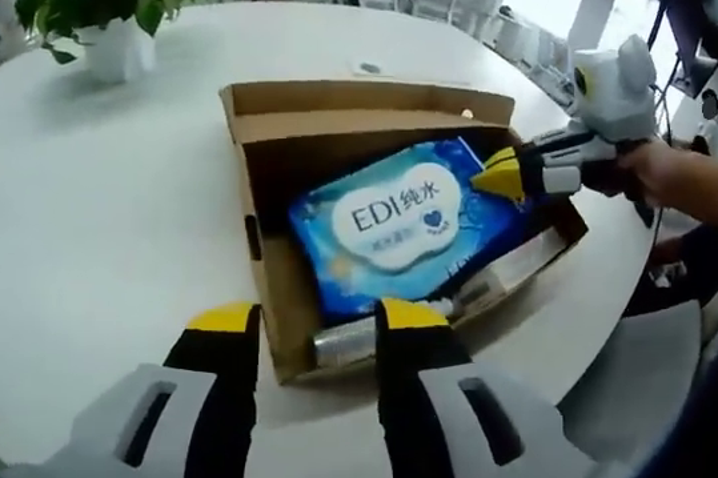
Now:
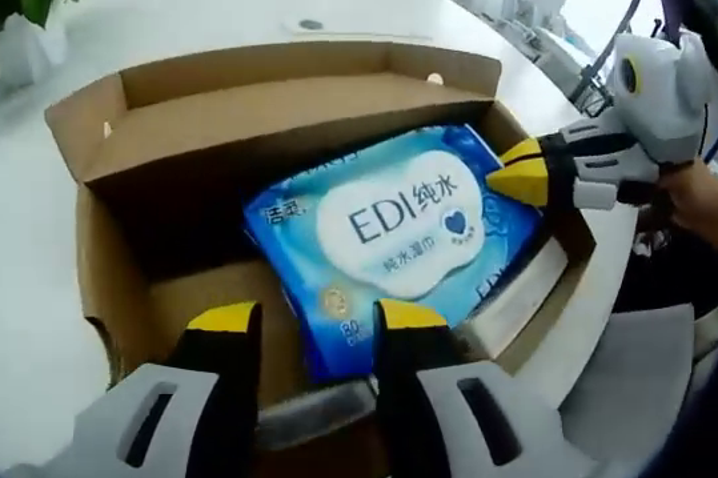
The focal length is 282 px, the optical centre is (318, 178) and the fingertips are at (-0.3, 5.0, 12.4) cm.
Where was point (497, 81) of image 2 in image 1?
[511, 114]
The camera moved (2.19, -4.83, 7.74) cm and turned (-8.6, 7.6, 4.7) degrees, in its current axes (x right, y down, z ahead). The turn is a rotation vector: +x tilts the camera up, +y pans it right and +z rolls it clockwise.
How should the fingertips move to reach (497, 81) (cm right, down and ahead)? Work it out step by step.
Same point in image 1: (511, 114)
Lens distortion: too large to triangulate
Depth by eye ≈ 20.0 cm
Right of the camera ≈ 15.7 cm
Down from the camera ≈ -8.5 cm
From the fingertips = (right, down, depth) − fingertips = (15.7, -8.5, 20.0) − (-0.3, 5.0, 12.4) = (16.0, -13.5, 7.6) cm
Between the fingers? no
